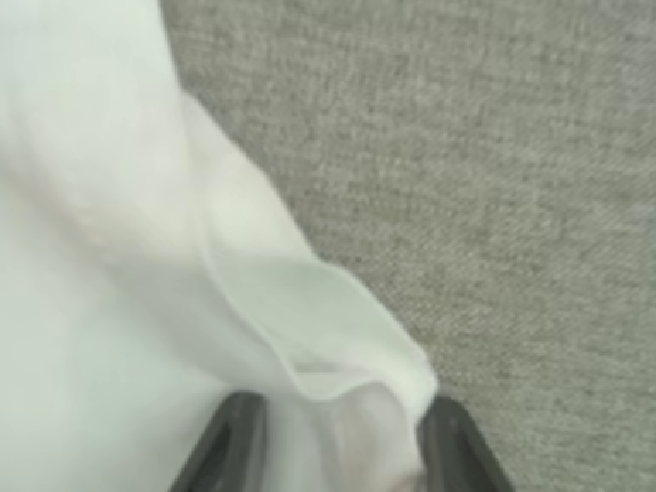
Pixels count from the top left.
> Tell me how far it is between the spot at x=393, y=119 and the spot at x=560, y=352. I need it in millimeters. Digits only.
40
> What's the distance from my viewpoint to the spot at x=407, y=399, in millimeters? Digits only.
93
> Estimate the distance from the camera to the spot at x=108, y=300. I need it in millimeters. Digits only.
95
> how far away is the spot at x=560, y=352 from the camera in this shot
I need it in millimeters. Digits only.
96
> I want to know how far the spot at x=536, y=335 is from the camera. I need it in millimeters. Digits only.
96
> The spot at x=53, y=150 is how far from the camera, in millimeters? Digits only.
90
